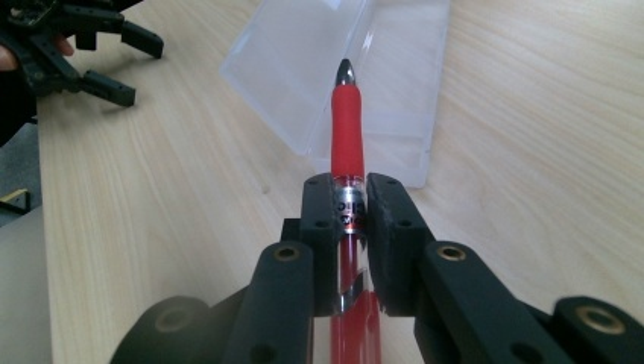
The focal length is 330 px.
camera-to-point at (561, 78) distance - 0.225 metres
farther item, the point at (167, 109) vs the pen seen at (347, 152) - the point at (167, 109)
which farther the point at (394, 304) vs the point at (113, 184) - the point at (113, 184)
the point at (88, 287) depth from viewpoint - 0.207 metres
the pen seen at (347, 152) / the point at (561, 78) distance - 0.206 metres
line length the point at (113, 184) to the point at (167, 109) - 0.083 metres
nearer item, the point at (217, 122) vs the point at (296, 175) - the point at (296, 175)
